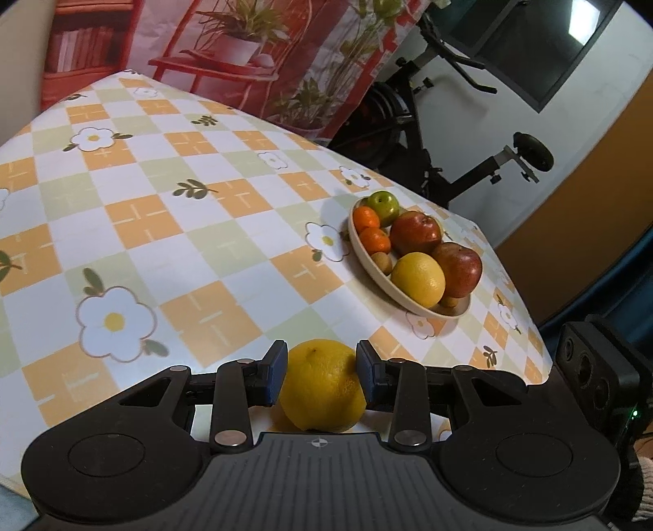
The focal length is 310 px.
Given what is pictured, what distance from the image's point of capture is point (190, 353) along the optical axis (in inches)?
7.14

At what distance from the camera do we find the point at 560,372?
0.491 ft

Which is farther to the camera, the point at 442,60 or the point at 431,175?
the point at 442,60

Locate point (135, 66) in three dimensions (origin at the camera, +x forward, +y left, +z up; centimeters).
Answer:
(50.6, 44.7, 50.7)

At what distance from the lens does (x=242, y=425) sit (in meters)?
0.067

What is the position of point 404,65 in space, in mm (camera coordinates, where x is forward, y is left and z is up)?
(1120, -388, 970)

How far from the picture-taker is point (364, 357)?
0.429 ft

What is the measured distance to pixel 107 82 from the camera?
12.73 inches

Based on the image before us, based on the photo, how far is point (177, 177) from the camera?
0.907 ft

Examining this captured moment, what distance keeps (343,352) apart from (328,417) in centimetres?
3.5

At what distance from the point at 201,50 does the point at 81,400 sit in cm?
84.1

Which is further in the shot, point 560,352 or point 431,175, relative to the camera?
point 431,175

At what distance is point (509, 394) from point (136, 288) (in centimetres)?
21.9

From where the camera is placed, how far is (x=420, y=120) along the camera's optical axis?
142.9 centimetres

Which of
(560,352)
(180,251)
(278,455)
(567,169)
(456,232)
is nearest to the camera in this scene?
(278,455)

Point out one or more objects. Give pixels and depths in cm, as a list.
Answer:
- exercise bike (412, 129): 123.0 cm
- beige bowl (369, 262): 30.2 cm
- table (172, 229): 23.4 cm
- loose lemon (323, 390): 14.4 cm

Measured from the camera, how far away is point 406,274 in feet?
0.966

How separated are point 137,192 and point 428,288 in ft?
0.968
